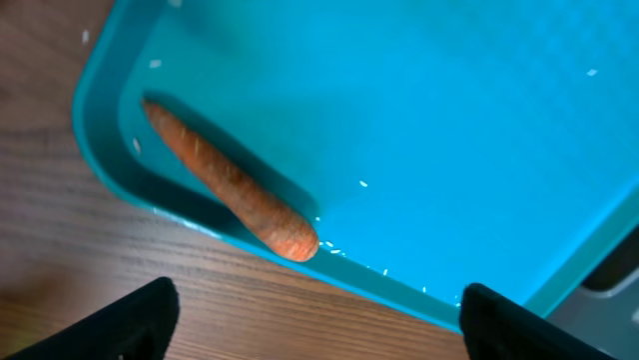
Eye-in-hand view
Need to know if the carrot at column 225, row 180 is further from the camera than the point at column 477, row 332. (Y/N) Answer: Y
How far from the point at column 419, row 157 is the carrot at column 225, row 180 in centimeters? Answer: 12.8 cm
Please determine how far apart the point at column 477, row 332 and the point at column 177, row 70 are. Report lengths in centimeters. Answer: 16.6 cm
